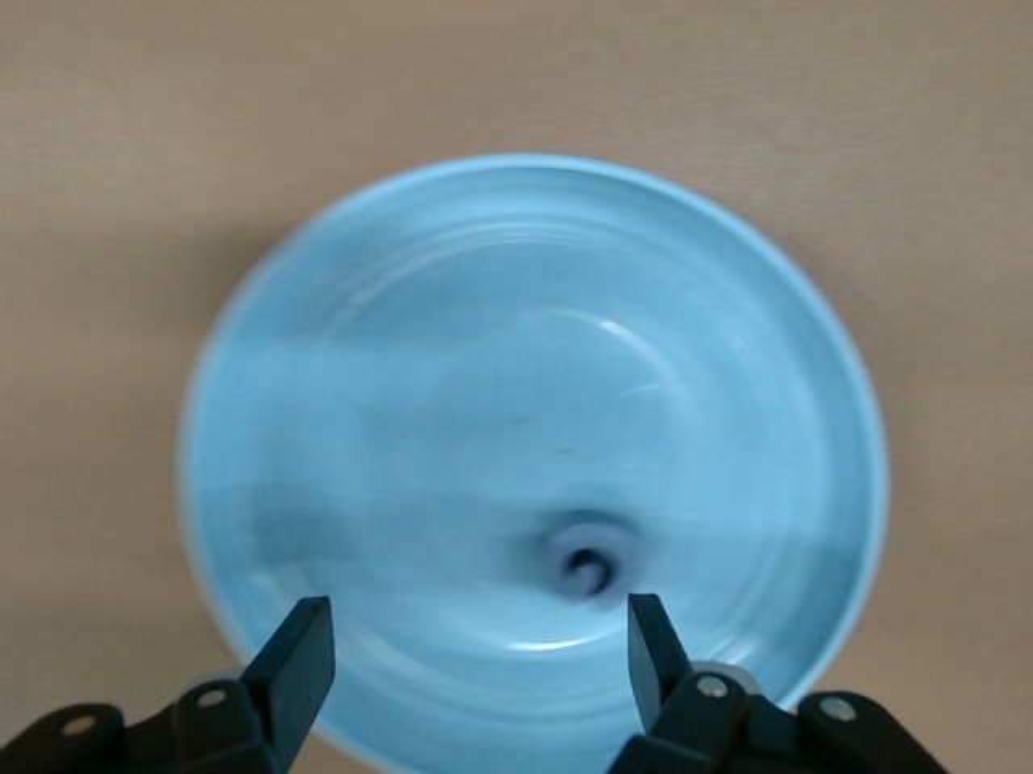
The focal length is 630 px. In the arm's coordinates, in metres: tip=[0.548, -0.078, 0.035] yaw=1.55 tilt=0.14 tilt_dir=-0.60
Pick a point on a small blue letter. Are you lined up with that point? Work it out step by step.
Small blue letter: pixel (585, 563)
Where the gripper would land: (494, 547)
Gap right in the image ≈ 0.029 m
Gap up in the image ≈ -0.001 m
Image right, in the arm's axes = (cos(yaw), sin(yaw)) = (cos(1.55), sin(1.55)) = (0.021, 1.000)
Image up, in the arm's axes = (-sin(yaw), cos(yaw)) = (-1.000, 0.021)
Move = gap right × image right + gap up × image up = 0.029 × (0.021, 1.000) + (-0.001) × (-1.000, 0.021) = (0.002, 0.029) m
Target = tip + move = (0.548, -0.078) + (0.002, 0.029) = (0.550, -0.049) m
Length of the move = √(0.002² + 0.029²) = 0.029 m
Lined up (within 0.02 m)? 0.029 ≥ 0.02, so no
